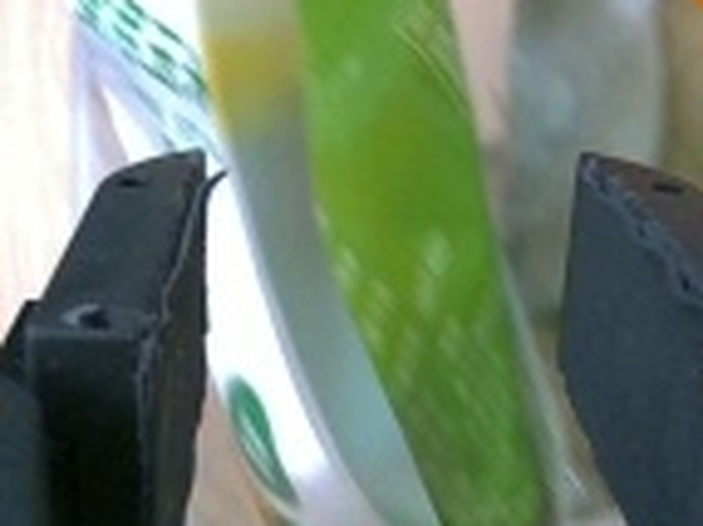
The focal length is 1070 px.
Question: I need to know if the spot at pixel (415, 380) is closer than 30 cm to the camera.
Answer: yes

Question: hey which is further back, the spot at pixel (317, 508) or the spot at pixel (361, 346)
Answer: spot at pixel (317, 508)

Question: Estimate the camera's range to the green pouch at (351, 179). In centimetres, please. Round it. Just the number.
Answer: 18

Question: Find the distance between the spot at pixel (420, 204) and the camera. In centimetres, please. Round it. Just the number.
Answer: 19

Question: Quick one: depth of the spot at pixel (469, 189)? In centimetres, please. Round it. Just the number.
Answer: 20

